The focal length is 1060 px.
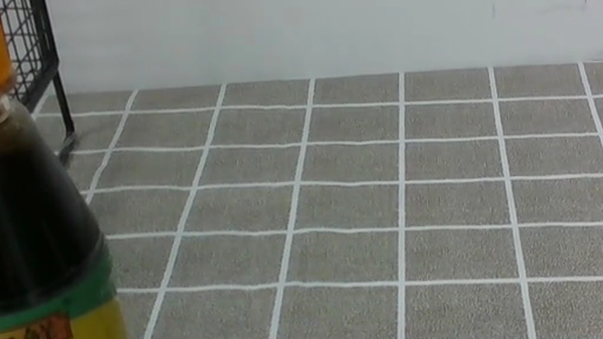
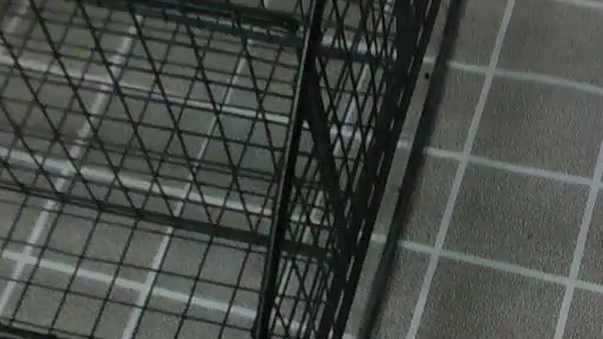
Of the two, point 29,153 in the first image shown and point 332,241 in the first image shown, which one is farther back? Point 332,241 in the first image shown is the farther one.
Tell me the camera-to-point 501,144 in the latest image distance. Approximately 39 centimeters.
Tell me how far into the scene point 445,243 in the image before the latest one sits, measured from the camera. Looks like 44 centimeters.
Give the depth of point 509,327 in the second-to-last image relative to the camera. Approximately 39 centimeters.
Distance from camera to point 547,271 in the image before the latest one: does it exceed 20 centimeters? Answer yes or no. yes
